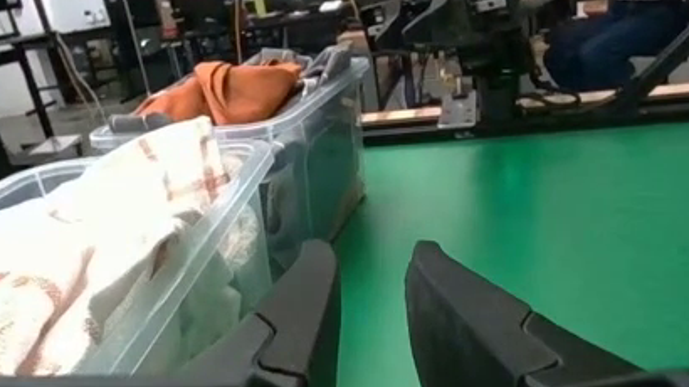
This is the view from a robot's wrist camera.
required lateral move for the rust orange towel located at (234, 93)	left
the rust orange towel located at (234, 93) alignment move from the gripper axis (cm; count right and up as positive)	(-8.5, -3.8)
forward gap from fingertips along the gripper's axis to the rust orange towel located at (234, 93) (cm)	36.7
